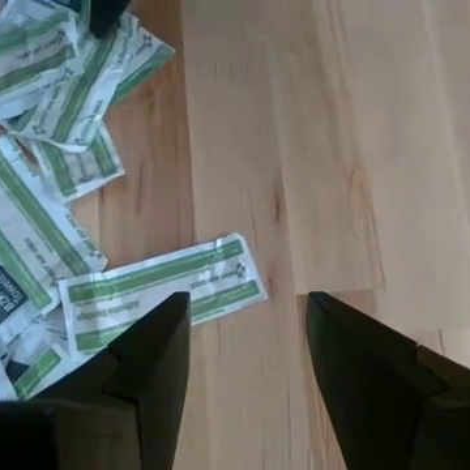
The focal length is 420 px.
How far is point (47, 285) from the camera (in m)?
0.18
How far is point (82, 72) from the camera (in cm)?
19.9
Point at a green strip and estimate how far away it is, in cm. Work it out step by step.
Pixel: (92, 291)
Opposite edges: (70, 297), (242, 249)
Apparent size = sqrt((242 - 70)^2 + (297 - 249)^2) = 179 px
Actual size: about 7.9 cm
Distance = focal length * actual size / apparent size = 420 * 7.9 / 179 = 18.5 cm
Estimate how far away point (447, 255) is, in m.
0.21
